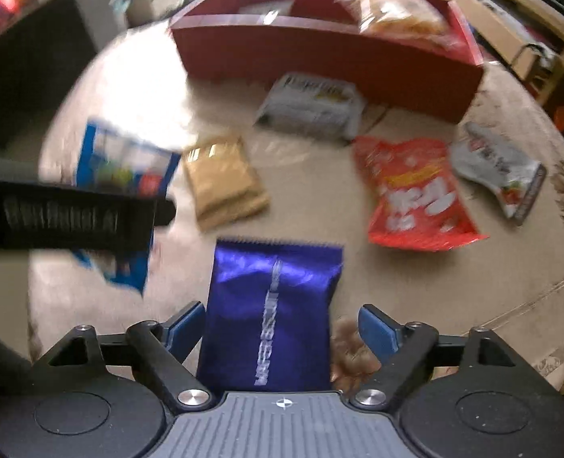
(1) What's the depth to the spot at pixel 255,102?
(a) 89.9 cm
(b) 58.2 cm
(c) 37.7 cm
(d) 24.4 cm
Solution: d
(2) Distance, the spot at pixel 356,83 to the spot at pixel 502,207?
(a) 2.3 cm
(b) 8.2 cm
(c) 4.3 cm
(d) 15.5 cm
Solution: d
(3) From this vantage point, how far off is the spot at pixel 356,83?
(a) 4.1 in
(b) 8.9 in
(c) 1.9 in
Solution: b
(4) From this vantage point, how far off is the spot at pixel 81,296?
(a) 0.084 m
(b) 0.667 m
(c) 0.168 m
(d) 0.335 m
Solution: c
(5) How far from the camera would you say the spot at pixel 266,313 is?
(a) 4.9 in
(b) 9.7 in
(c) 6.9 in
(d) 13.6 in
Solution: a
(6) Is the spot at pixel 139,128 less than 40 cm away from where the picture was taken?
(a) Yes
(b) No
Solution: a
